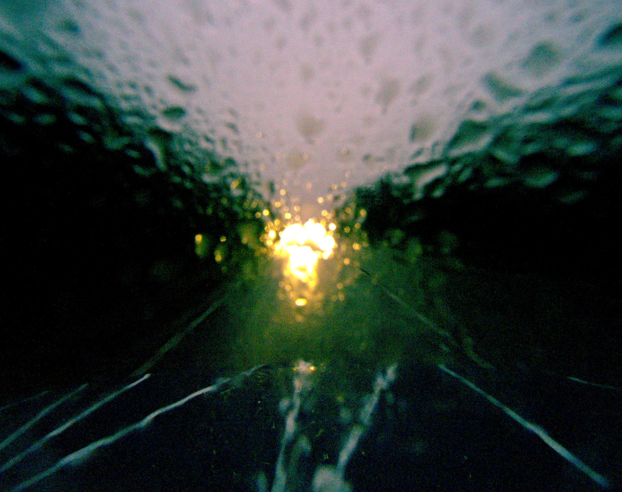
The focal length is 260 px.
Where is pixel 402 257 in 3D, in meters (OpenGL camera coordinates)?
(4.60, -0.60, -13.62)

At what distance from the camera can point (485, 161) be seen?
16755mm

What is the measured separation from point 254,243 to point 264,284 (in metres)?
26.3

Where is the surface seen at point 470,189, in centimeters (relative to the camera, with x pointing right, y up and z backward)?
(1124, 400, -1877)

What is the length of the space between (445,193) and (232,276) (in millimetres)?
16937

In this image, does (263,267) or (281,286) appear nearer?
(281,286)

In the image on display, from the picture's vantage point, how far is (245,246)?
3232 centimetres

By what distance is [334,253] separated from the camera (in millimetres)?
17048

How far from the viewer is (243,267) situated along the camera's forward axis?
12.0 meters

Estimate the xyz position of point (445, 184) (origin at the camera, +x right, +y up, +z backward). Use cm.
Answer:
(1058, 488, -2091)

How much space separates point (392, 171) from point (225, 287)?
33.5 meters

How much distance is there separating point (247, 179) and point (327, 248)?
46197 mm

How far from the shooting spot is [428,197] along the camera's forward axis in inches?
922

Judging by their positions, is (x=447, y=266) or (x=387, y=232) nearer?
(x=447, y=266)

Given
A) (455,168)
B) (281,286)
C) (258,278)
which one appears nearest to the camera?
(281,286)

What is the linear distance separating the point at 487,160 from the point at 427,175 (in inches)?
504

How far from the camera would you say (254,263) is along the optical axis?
43.2 feet

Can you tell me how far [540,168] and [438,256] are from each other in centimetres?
617

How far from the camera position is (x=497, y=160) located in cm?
1684

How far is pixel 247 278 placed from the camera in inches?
358

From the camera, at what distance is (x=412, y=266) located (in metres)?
10.7

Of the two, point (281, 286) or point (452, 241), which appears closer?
point (281, 286)

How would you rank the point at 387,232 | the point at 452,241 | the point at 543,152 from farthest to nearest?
the point at 387,232 > the point at 452,241 > the point at 543,152
